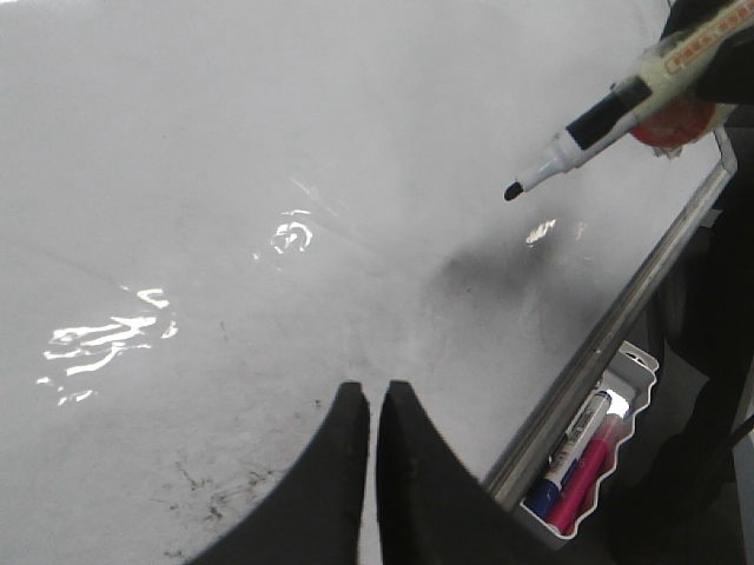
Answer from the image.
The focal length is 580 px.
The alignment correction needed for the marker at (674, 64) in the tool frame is 99 mm right and 64 mm up.
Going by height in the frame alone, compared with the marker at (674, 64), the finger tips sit lower.
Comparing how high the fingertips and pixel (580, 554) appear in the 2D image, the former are higher.
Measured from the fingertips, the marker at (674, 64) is 157 mm away.
